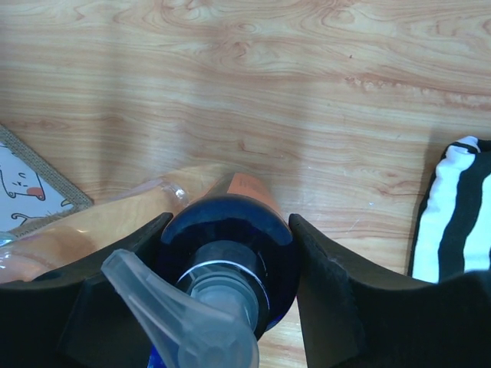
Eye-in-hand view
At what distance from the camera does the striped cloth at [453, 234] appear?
~0.232 m
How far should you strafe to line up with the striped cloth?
0.171 m to the right
